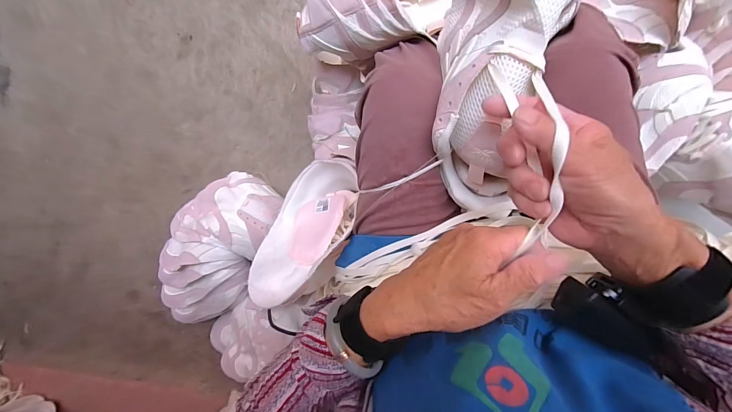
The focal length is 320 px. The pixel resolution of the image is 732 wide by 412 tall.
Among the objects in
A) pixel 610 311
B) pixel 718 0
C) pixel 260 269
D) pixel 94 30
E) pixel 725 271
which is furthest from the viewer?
pixel 94 30

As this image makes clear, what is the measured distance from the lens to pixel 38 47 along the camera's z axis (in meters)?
0.83

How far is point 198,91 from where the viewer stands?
0.79 metres

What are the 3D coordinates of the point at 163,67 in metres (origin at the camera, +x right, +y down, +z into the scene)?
(-0.500, -0.343, 0.798)

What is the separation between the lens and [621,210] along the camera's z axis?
0.20 meters

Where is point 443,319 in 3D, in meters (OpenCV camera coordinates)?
(0.052, 0.076, 0.216)

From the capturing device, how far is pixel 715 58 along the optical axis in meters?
0.54

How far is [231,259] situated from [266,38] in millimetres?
513

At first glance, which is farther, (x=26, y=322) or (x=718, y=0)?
(x=26, y=322)

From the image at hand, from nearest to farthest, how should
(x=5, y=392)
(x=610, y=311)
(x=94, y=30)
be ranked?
(x=610, y=311), (x=94, y=30), (x=5, y=392)

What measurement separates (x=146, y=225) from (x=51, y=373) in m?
0.64

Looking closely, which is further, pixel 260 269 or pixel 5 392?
pixel 5 392

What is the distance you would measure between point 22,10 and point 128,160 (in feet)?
1.49

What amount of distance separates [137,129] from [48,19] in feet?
1.12

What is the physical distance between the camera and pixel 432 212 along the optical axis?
0.35 meters

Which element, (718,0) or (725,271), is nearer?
(725,271)

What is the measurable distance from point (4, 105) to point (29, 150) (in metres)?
0.16

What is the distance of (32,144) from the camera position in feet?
2.90

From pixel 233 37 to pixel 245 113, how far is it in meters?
0.18

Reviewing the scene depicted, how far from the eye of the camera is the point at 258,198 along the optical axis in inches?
27.10

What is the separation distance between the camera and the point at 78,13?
826 millimetres

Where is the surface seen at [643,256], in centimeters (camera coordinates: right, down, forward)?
(17.9, 3.3, 20.9)

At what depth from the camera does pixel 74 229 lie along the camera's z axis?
895 millimetres
